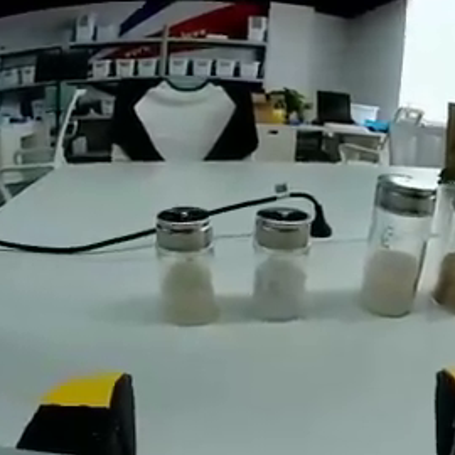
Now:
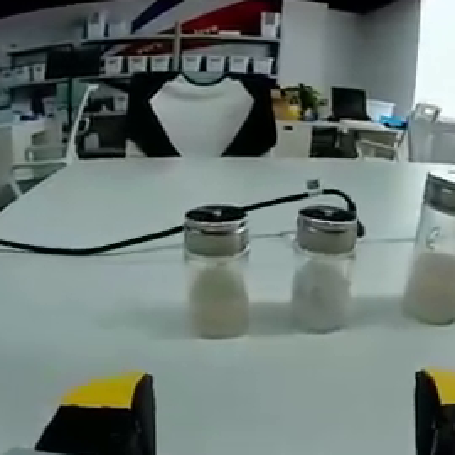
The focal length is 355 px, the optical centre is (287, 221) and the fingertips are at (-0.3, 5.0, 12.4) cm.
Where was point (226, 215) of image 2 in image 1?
[192, 216]
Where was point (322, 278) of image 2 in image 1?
[280, 274]
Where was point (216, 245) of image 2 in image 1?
[184, 242]
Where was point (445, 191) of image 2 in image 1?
[394, 194]
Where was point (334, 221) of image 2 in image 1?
[288, 221]
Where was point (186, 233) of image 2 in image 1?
[158, 232]
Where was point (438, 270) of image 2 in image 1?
[393, 267]
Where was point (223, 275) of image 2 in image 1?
[191, 270]
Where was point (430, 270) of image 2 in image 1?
[385, 267]
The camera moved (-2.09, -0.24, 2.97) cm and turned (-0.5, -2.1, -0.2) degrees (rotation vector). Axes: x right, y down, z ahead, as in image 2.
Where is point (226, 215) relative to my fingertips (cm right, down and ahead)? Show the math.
Match in image 1: (192, 216)
Lens distortion: too large to triangulate
Depth by eye ≈ 23.5 cm
Right of the camera = (x − centre x) × depth / focal length = (226 − 287) × 23.5 / 355 = -4.0 cm
Down from the camera = (y − centre y) × depth / focal length = (215 − 221) × 23.5 / 355 = -0.4 cm
From the fingertips = (right, down, depth) − fingertips = (-4.0, -0.4, 23.5) − (-0.3, 5.0, 12.4) = (-3.7, -5.4, 11.1) cm
Would the fingertips close on that exact spot? no
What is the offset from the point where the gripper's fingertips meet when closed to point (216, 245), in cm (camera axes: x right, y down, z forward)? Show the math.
Match in image 1: (184, 242)
Lens distortion: too large to triangulate
Depth by eye ≈ 22.4 cm
Right of the camera = (x − centre x) × depth / focal length = (216 − 287) × 22.4 / 355 = -4.5 cm
Down from the camera = (y − centre y) × depth / focal length = (245 − 221) × 22.4 / 355 = 1.5 cm
From the fingertips = (right, down, depth) − fingertips = (-4.5, 1.5, 22.4) − (-0.3, 5.0, 12.4) = (-4.2, -3.5, 10.0) cm
Would the fingertips close on that exact spot? no
